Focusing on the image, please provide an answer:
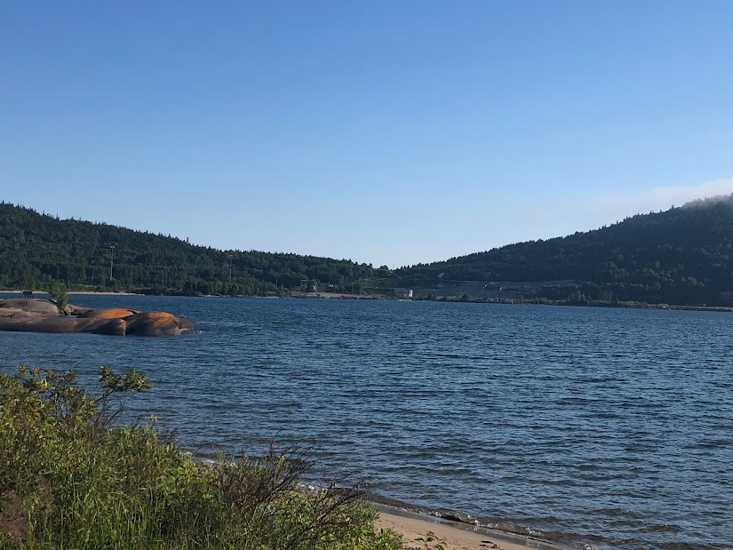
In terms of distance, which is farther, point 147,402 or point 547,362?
point 547,362

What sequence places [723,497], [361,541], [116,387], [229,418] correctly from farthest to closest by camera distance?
[229,418] > [723,497] > [116,387] > [361,541]

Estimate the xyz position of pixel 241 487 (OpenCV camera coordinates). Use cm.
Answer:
(-108, 188, 808)

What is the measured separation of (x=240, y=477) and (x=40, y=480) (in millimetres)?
1698

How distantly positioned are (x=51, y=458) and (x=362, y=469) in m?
14.7

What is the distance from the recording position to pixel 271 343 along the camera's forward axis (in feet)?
225

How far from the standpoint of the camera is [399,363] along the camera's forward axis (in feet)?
174

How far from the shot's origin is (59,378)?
11562 millimetres

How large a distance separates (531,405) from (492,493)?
1485 cm

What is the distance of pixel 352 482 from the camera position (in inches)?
819

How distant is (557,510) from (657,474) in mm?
4406

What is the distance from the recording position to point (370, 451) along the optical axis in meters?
24.2

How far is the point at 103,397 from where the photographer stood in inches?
421

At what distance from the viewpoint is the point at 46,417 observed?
9.26m

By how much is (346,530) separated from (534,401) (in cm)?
2879

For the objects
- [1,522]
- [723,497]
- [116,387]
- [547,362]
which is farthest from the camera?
[547,362]

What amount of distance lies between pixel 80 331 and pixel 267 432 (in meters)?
58.0

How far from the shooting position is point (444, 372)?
158 feet

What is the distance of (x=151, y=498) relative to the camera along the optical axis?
26.5ft

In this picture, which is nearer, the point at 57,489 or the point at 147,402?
the point at 57,489

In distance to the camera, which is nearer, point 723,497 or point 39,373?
point 39,373

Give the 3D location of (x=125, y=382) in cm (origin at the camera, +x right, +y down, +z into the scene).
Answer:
(-285, 126, 1091)

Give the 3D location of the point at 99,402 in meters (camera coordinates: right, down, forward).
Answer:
(-3.18, 1.50, 11.07)
